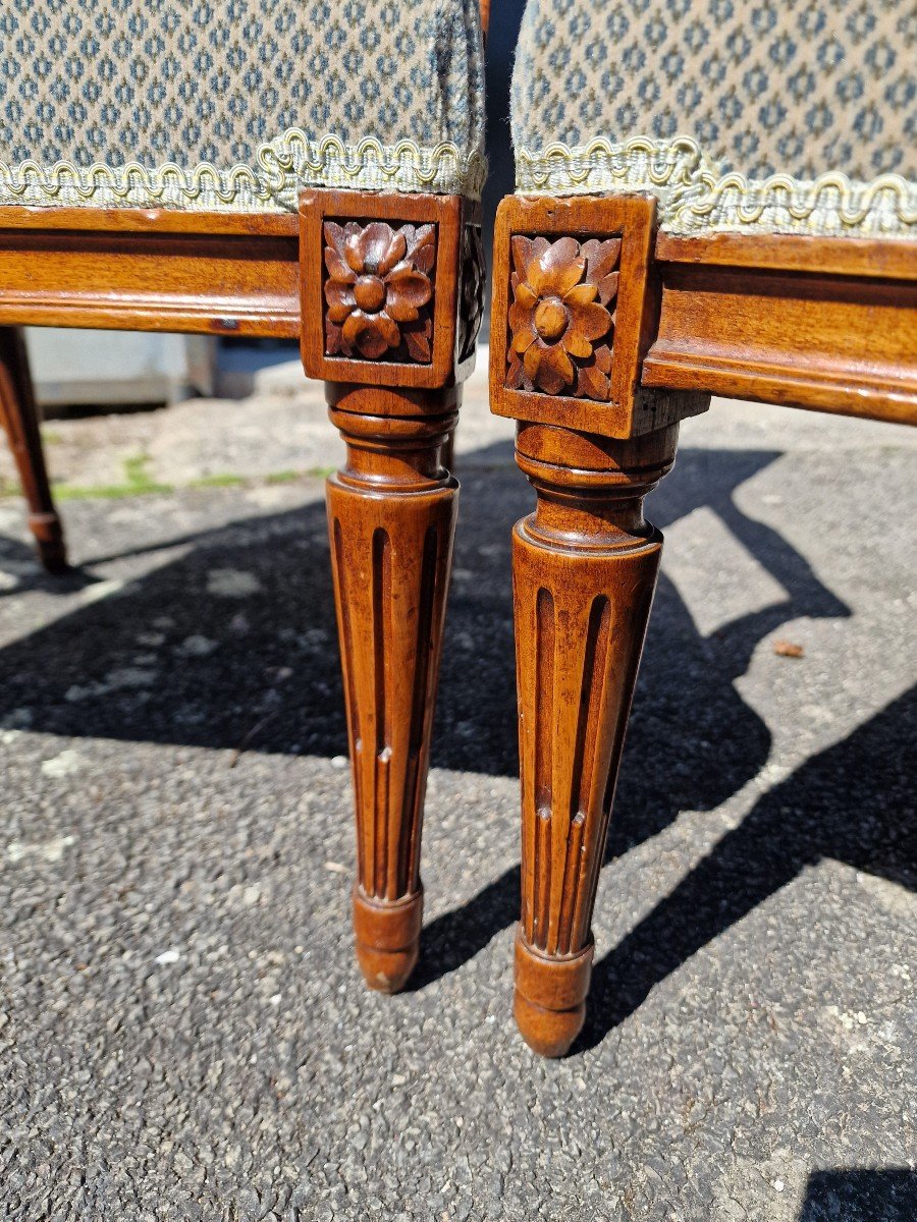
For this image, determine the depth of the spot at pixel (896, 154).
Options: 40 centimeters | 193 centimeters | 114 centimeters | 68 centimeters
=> 40 centimeters
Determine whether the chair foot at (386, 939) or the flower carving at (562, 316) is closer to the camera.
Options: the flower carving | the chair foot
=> the flower carving
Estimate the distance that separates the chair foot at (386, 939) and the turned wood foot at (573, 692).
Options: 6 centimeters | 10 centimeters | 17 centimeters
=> 17 centimeters
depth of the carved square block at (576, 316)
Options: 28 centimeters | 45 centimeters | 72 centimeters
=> 45 centimeters
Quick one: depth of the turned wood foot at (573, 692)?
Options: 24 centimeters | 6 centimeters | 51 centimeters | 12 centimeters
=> 51 centimeters
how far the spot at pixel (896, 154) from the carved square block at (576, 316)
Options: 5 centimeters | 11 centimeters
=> 11 centimeters
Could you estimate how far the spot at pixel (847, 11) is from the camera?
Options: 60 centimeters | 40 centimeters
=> 40 centimeters
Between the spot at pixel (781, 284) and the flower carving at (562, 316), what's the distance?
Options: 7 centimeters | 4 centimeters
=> 7 centimeters
